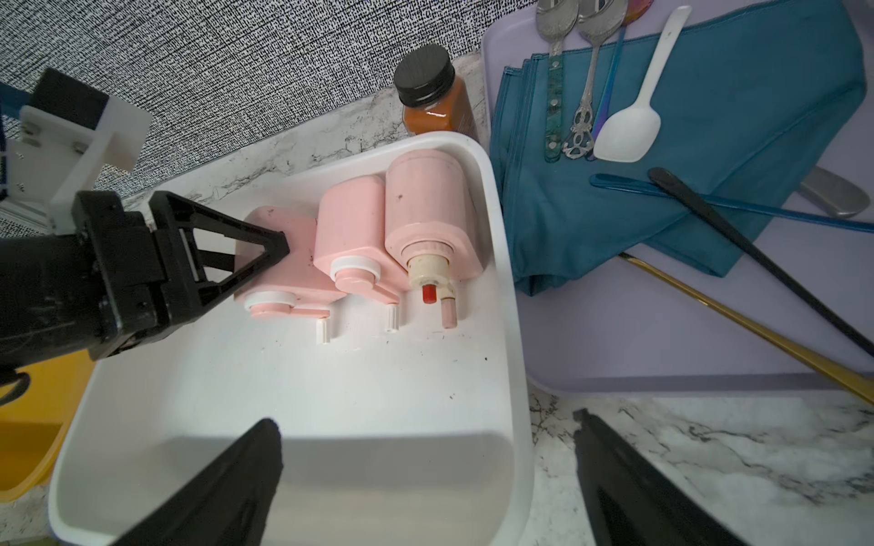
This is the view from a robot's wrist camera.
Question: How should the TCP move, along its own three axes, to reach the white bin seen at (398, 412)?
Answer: 0.9 inches left / 4.2 inches down / 3.8 inches forward.

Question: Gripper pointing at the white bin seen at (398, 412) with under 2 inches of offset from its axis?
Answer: No.

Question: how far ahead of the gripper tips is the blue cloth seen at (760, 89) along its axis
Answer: 7.3 inches.

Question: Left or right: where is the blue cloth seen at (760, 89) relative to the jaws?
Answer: Right.

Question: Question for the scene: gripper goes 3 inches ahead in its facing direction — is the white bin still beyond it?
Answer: Yes.

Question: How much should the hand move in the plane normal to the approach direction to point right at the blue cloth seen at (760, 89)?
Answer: 9.4 inches right / 3.7 inches up.

